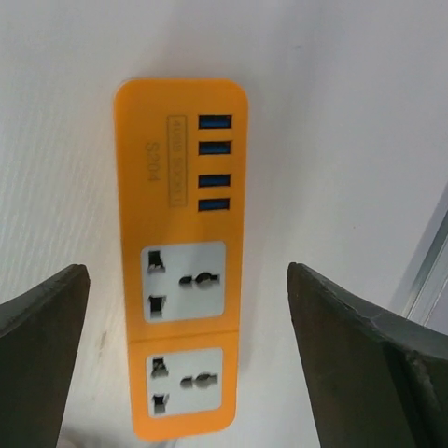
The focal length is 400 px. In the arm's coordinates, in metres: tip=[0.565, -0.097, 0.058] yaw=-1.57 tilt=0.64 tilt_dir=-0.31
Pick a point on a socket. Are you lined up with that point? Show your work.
Socket: pixel (182, 288)
Where the gripper would land if it went straight down: (177, 255)
Gap right in the image ≈ 0.002 m
Gap up in the image ≈ -0.015 m
Image right, in the arm's axes = (cos(yaw), sin(yaw)) = (cos(-1.57), sin(-1.57)) = (0.001, -1.000)
Image up, in the arm's axes = (-sin(yaw), cos(yaw)) = (1.000, 0.001)
Move = gap right × image right + gap up × image up = 0.002 × (0.001, -1.000) + (-0.015) × (1.000, 0.001) = (-0.015, -0.002) m
New position = tip + move = (0.565, -0.097) + (-0.015, -0.002) = (0.550, -0.099) m
Length of the move = √((-0.015)² + (-0.002)²) = 0.015 m
Lined up (within 0.02 m)? 0.015 < 0.02, so yes
